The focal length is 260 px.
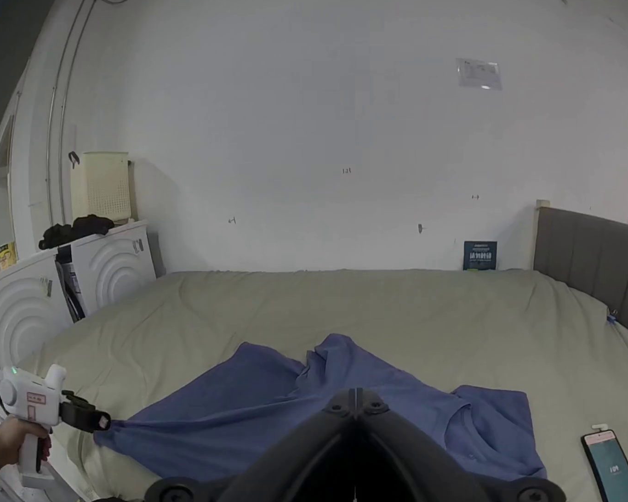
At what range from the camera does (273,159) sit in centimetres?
128.3

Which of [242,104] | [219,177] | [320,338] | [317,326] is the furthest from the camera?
[219,177]

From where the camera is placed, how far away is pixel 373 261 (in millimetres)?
1259

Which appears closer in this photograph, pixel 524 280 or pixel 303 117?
pixel 524 280

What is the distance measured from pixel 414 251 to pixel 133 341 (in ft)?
3.98

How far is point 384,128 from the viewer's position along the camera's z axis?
111.1 cm

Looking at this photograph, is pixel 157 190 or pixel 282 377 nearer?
pixel 282 377

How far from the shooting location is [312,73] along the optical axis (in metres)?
1.13

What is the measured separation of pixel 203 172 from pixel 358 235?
3.135 ft

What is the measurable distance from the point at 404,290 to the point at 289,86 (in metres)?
1.13

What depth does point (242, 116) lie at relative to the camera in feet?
4.19

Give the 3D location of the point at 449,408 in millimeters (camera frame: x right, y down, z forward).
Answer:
(213, 254, 326)

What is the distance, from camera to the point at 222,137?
52.40 inches

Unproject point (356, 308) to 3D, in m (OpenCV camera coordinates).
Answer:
(0.131, 0.176, 0.778)

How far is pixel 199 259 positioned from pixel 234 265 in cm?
25.8

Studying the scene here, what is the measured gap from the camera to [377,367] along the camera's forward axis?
0.47 metres

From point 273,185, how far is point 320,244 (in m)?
0.39

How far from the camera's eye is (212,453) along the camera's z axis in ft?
1.01

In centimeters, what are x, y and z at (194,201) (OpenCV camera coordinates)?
(-71.5, -30.5, 146.2)

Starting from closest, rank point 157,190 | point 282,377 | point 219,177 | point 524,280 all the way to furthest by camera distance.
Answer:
1. point 282,377
2. point 524,280
3. point 219,177
4. point 157,190

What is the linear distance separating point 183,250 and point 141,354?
3.475 feet

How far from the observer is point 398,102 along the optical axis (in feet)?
3.49

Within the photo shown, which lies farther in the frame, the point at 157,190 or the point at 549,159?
the point at 157,190
